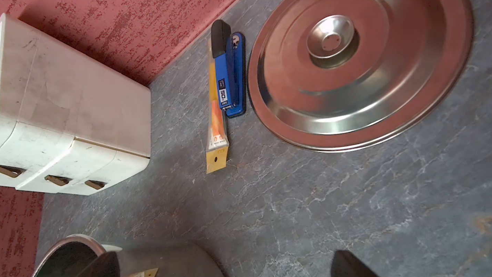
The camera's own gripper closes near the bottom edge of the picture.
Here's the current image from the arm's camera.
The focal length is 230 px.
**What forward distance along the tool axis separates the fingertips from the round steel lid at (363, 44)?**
Estimated 237 millimeters.

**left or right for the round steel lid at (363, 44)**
Confirmed: right.

